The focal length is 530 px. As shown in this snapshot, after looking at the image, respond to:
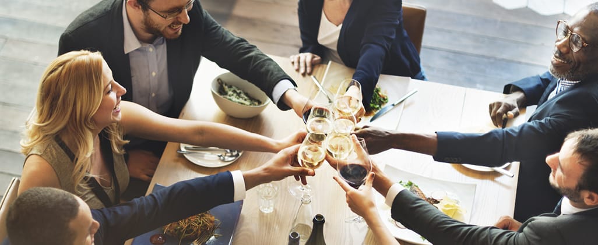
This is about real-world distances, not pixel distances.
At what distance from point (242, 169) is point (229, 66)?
525 mm

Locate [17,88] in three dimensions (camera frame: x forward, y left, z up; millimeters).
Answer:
(3500, 1876, 225)

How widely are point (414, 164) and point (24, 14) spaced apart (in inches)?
135

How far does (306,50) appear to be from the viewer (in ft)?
9.04

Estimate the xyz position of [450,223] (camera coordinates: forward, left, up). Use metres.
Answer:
(1.69, -0.49, -0.33)

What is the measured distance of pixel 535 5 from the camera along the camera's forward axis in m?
4.50

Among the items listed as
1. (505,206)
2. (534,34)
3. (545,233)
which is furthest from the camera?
(534,34)

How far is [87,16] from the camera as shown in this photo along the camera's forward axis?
2.05 meters

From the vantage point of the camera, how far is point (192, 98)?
2.28 metres

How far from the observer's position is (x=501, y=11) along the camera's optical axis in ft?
14.6

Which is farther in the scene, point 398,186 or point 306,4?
point 306,4

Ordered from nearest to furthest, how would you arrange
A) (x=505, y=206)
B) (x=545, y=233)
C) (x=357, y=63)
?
(x=545, y=233) → (x=505, y=206) → (x=357, y=63)

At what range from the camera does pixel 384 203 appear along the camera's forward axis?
74.4 inches

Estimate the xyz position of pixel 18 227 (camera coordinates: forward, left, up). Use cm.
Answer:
(130, 69, -26)

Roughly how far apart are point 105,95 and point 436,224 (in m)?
1.16

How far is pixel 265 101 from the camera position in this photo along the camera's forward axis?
7.45 feet

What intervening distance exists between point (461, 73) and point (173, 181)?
107 inches

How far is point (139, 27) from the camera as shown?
2119 mm

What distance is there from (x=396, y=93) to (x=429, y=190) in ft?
1.77

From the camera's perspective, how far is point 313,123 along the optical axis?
74.6 inches

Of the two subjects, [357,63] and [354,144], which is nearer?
[354,144]

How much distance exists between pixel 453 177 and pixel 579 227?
52 cm

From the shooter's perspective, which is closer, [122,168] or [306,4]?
[122,168]
